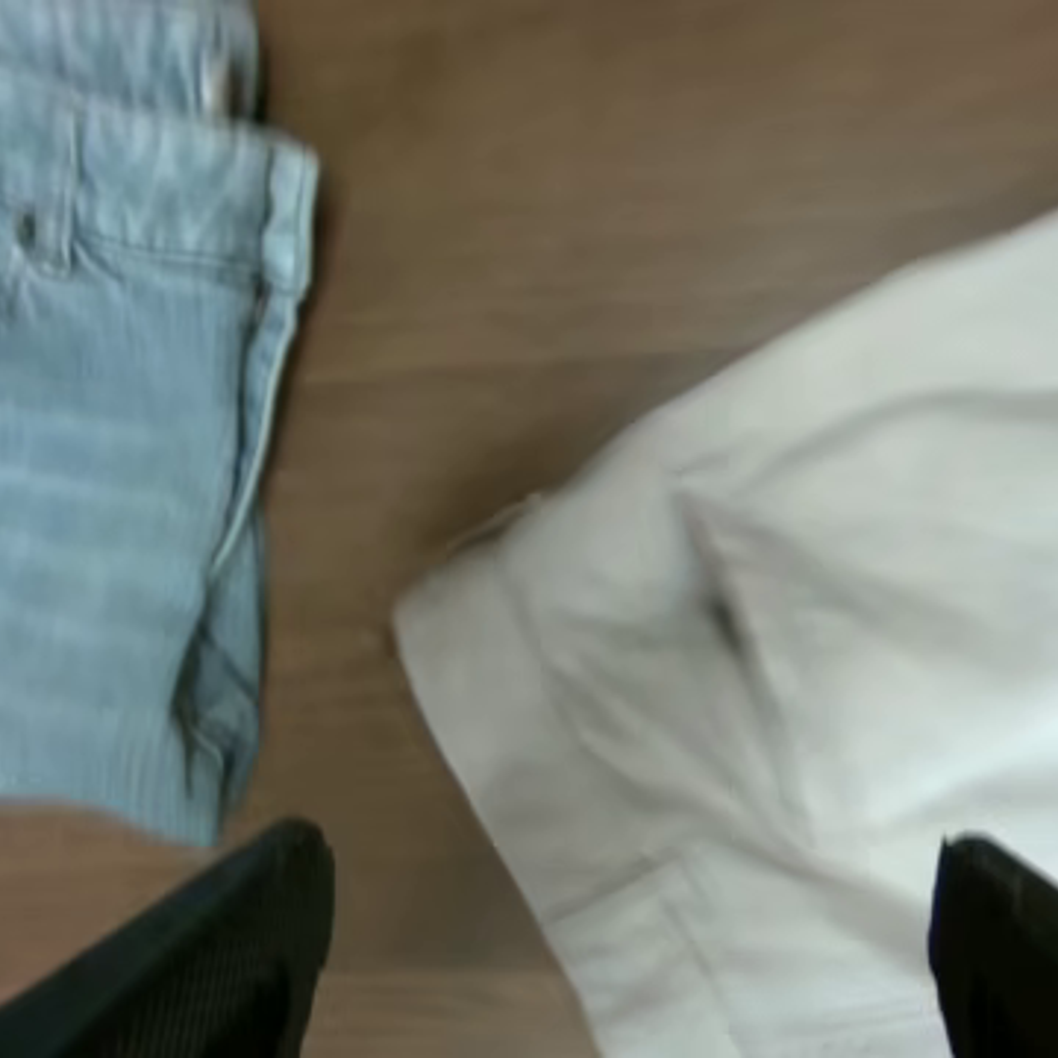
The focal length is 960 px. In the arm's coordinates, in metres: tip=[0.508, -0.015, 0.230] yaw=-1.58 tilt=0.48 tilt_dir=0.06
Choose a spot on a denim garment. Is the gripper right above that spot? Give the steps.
Denim garment: pixel (4, 221)
Where the gripper would land: (655, 644)
Gap right in the image ≈ -0.202 m
Gap up in the image ≈ 0.132 m
Image right, in the arm's axes = (cos(yaw), sin(yaw)) = (cos(-1.58), sin(-1.58)) = (-0.009, -1.000)
Image up, in the arm's axes = (-sin(yaw), cos(yaw)) = (1.000, -0.009)
Move = gap right × image right + gap up × image up = -0.202 × (-0.009, -1.000) + 0.132 × (1.000, -0.009) = (0.134, 0.201) m
New position = tip + move = (0.508, -0.015) + (0.134, 0.201) = (0.642, 0.186) m
Length of the move = √(0.134² + 0.201²) = 0.242 m
Lined up (within 0.02 m)? 0.242 ≥ 0.02, so no
